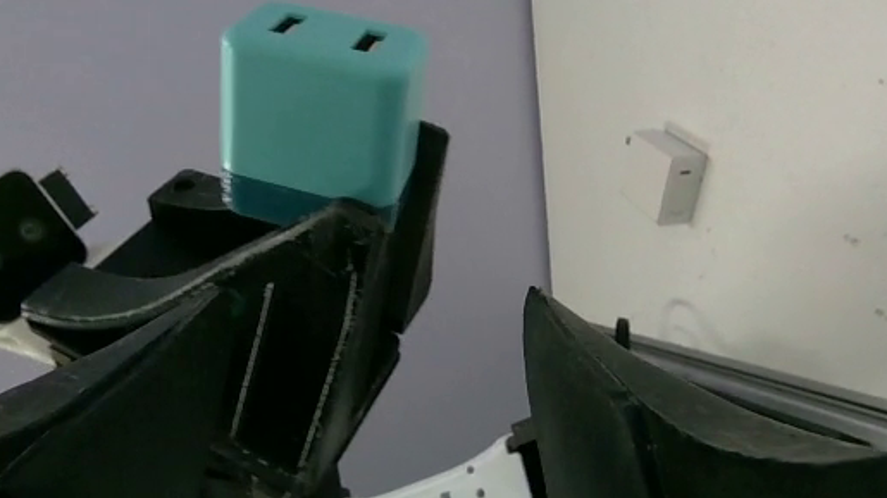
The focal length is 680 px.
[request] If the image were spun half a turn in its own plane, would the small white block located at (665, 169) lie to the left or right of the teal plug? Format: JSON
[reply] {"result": "left"}
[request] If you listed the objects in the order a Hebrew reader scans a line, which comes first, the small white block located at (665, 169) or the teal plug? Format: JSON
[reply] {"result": "the small white block"}
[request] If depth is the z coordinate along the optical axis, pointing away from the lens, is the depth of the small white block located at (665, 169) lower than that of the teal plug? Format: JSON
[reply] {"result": "no"}
